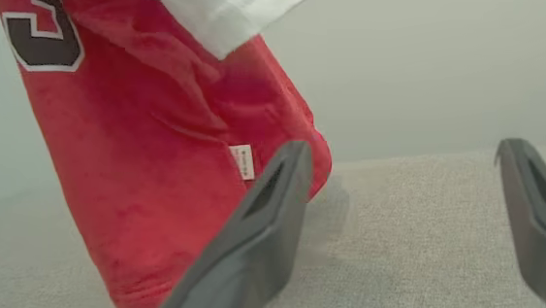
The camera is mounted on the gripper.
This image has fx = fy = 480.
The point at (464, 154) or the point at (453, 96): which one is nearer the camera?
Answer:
The point at (464, 154).
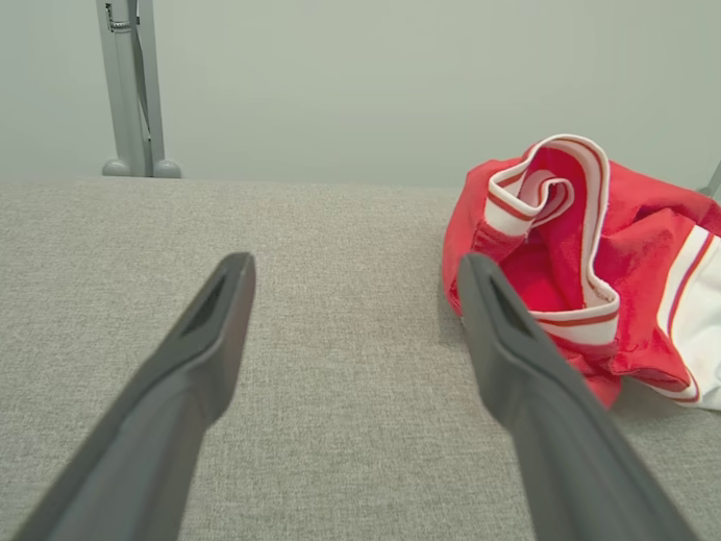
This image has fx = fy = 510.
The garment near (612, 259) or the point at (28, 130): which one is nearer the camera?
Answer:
The garment near (612, 259).
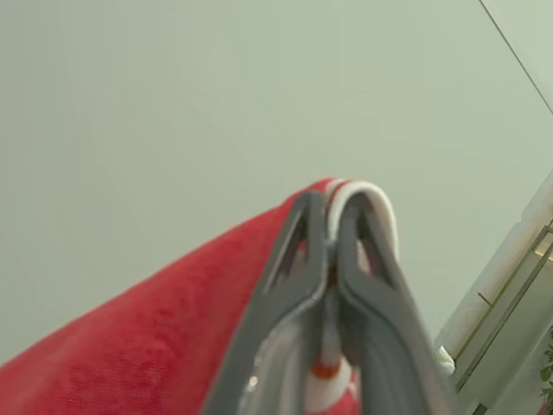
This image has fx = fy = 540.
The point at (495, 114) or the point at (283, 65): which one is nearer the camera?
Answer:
The point at (283, 65).
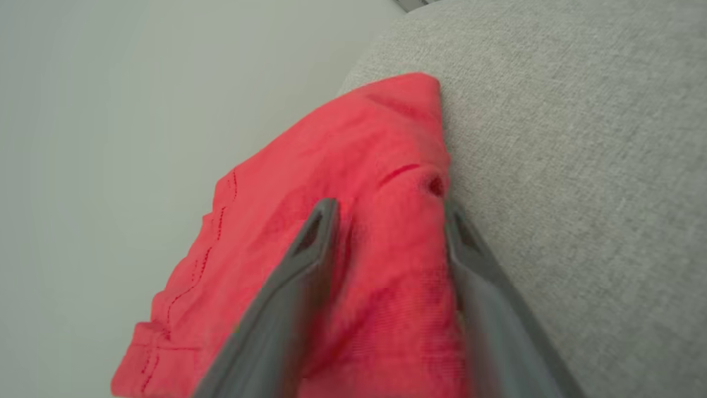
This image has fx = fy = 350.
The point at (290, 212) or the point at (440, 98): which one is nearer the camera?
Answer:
The point at (290, 212).
